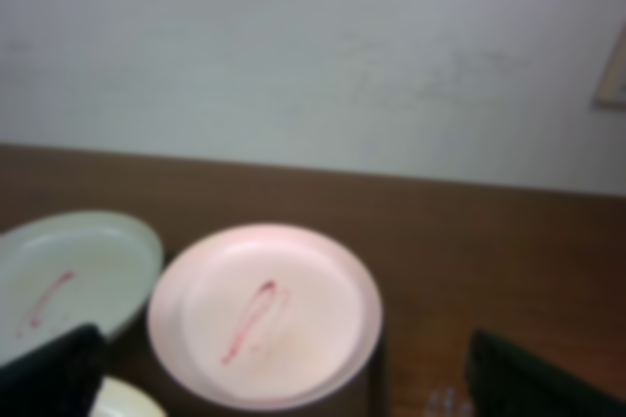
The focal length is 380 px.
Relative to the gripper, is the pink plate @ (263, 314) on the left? yep
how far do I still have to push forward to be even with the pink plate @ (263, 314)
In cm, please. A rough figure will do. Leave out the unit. 18
